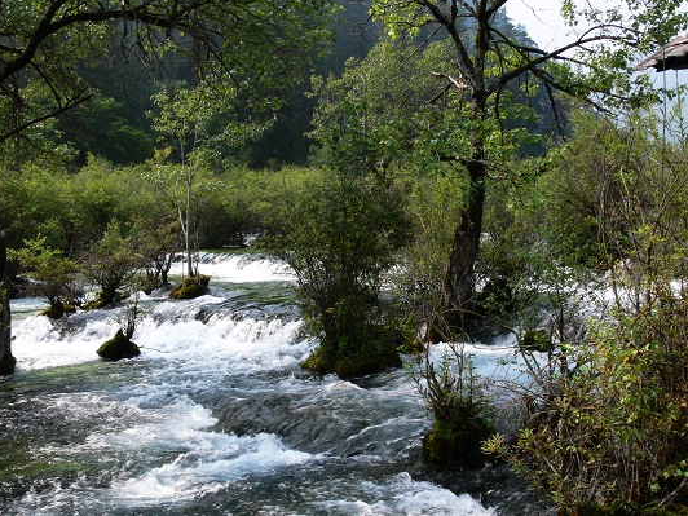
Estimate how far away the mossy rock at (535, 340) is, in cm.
559.0
